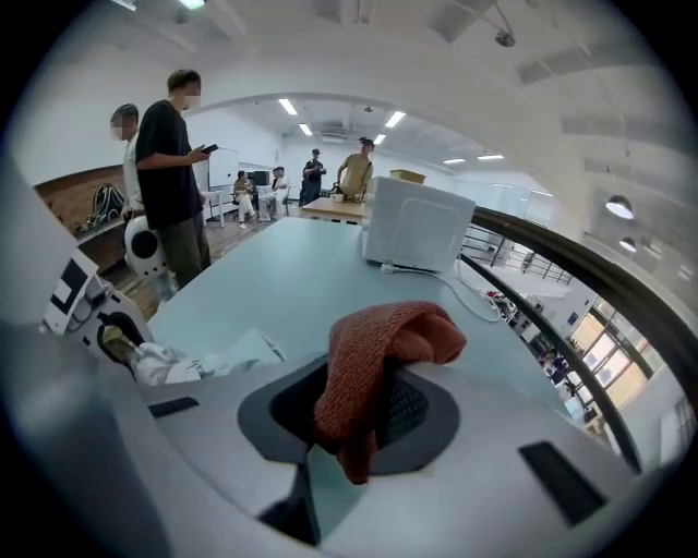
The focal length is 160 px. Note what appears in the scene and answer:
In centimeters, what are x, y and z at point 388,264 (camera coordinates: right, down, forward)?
(11.0, -2.6, 48.6)

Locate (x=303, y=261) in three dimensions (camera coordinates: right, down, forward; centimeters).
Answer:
(-14.0, -3.5, 46.5)

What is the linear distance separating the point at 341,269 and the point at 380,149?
6065 millimetres

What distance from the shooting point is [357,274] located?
44.4 cm

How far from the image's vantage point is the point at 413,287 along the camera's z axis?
0.43 meters

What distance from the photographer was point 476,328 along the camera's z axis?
1.015ft

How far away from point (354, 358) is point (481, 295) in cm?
53.8

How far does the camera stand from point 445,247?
453 millimetres

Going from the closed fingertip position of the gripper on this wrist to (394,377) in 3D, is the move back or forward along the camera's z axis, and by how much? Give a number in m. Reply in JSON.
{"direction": "back", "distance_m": 0.029}

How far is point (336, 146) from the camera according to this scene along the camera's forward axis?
4.84m

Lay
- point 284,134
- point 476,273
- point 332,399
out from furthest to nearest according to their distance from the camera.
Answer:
point 284,134
point 476,273
point 332,399

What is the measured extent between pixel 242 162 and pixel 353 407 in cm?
572.2

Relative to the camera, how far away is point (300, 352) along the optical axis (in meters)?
0.22

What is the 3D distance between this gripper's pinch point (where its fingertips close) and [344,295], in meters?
0.25

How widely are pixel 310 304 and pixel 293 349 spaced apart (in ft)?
0.34

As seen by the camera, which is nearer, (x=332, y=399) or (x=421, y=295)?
(x=332, y=399)

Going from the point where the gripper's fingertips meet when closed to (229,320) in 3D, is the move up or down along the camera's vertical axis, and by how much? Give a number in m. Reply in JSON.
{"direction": "down", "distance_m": 0.030}

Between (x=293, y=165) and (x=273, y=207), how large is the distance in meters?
2.78

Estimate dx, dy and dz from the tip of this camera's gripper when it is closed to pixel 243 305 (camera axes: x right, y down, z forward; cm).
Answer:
(-19.9, 0.9, 17.1)

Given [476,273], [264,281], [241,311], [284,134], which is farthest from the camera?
[284,134]

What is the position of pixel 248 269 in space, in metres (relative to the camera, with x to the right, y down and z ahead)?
(-0.267, -0.008, 0.383)

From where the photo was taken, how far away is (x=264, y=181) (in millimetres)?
4156

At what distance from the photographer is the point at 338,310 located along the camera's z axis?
31.4 centimetres

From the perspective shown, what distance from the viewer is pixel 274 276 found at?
37.8 centimetres

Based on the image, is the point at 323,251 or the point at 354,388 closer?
the point at 354,388

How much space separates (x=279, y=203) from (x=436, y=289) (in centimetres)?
397.6

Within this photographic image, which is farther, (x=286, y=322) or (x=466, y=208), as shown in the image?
(x=466, y=208)
